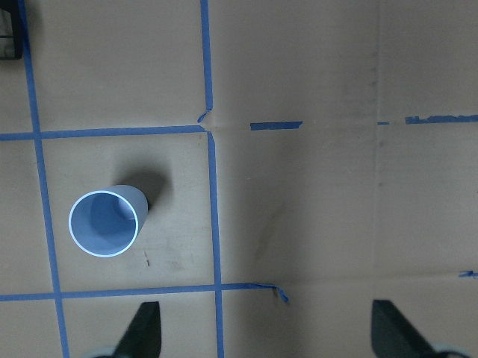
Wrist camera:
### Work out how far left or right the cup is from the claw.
19.7 cm left.

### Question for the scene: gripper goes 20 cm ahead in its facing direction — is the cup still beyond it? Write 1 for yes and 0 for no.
1

